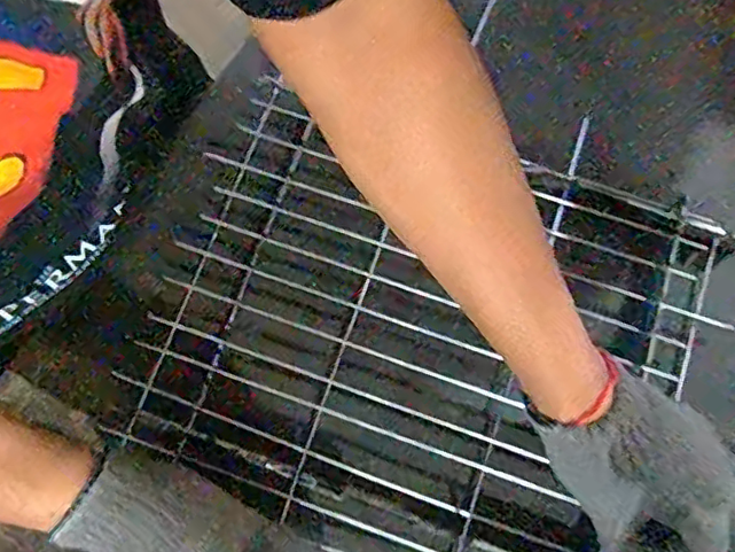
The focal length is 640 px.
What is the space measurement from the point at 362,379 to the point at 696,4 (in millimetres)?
502

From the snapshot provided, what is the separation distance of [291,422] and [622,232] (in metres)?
0.274

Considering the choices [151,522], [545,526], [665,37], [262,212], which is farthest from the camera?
[665,37]

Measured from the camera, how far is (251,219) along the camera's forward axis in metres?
0.474

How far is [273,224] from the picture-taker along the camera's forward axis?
474 mm

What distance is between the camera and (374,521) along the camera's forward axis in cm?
41.9

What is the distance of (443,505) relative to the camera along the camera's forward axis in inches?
16.69

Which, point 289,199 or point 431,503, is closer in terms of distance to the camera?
point 431,503

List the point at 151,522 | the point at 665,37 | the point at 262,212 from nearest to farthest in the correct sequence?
the point at 151,522
the point at 262,212
the point at 665,37

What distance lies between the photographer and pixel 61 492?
1.099 ft

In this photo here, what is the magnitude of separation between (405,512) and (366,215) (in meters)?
0.208

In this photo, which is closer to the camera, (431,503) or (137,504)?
(137,504)

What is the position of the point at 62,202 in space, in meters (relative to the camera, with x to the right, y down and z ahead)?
(-0.153, -0.037, 0.315)

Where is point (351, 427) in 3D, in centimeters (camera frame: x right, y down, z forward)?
(-1.1, 10.3, 43.7)

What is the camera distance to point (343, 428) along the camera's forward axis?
436 millimetres

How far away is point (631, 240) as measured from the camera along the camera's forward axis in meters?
0.476

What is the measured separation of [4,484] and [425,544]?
0.830 feet

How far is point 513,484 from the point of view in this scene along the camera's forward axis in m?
0.427

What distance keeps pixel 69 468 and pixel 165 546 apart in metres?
0.068

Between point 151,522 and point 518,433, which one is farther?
point 518,433

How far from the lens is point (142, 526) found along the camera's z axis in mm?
344

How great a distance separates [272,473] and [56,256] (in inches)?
7.69

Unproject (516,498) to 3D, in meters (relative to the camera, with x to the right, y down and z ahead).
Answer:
(0.097, 0.146, 0.425)
